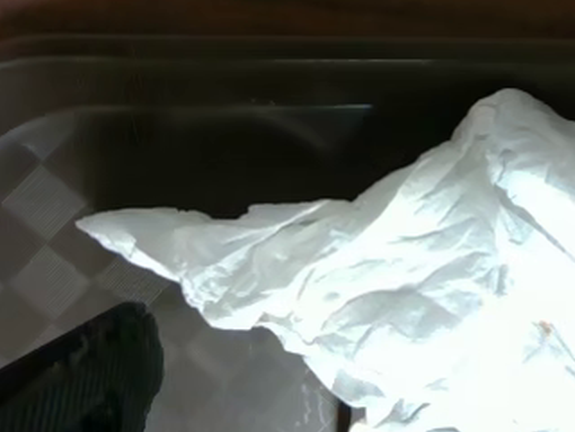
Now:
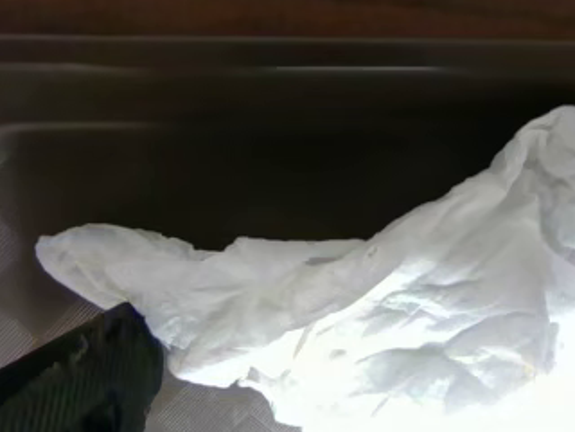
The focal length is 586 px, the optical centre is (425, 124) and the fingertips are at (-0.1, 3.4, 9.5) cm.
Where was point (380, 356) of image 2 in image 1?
[366, 296]
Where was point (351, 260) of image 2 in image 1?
[340, 219]
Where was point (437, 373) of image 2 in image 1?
[412, 306]
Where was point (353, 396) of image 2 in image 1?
[344, 328]
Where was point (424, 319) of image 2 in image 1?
[401, 265]
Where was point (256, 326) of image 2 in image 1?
[269, 278]
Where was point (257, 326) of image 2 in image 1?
[270, 278]
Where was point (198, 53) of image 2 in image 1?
[224, 49]
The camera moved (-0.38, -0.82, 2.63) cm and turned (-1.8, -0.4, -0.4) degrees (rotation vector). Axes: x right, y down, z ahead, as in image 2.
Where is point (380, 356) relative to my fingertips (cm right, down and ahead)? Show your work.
Match in image 1: (366, 296)
Lens distortion: small
Without the rotation = (366, 296) rotated by (1.8, 0.4, 0.4) degrees = (369, 276)
Shift in y = 276 - 356 = -80 px
Pixels from centre = 276 - 124 = 152 px
Depth = (focal length · move down - pixels from centre · move ahead) / shift = (586 · (-0.82) - 152 · 2.63) / (-80) = (-480.52 - 399.76) / (-80) = -880.28 / (-80) = 11.0 cm
Right of the camera = (x - centre x) · depth / focal length = (380 - 425) · 11.0 / 586 = -0.8 cm
Down from the camera = (y - centre y) · depth / focal length = (356 - 124) · 11.0 / 586 = 4.4 cm
Offset = (right, down, depth) - fingertips = (-0.8, 4.4, 11.0) - (-0.1, 3.4, 9.5) = (-0.7, 1.0, 1.5) cm
Would closing now pinch that exact spot? maybe
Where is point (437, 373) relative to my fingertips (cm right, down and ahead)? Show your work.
Match in image 1: (412, 306)
Lens distortion: small
Without the rotation = (412, 306) rotated by (1.8, 0.4, 0.4) degrees = (415, 286)
Shift in y = 286 - 373 = -87 px
Pixels from centre = 286 - 124 = 162 px
Depth = (focal length · move down - pixels from centre · move ahead) / shift = (586 · (-0.82) - 162 · 2.63) / (-87) = (-480.52 - 426.06) / (-87) = -906.58 / (-87) = 10.4 cm
Right of the camera = (x - centre x) · depth / focal length = (437 - 425) · 10.4 / 586 = 0.2 cm
Down from the camera = (y - centre y) · depth / focal length = (373 - 124) · 10.4 / 586 = 4.4 cm
Offset = (right, down, depth) - fingertips = (0.2, 4.4, 10.4) - (-0.1, 3.4, 9.5) = (0.3, 1.0, 0.9) cm
Would closing now pinch that exact spot? maybe
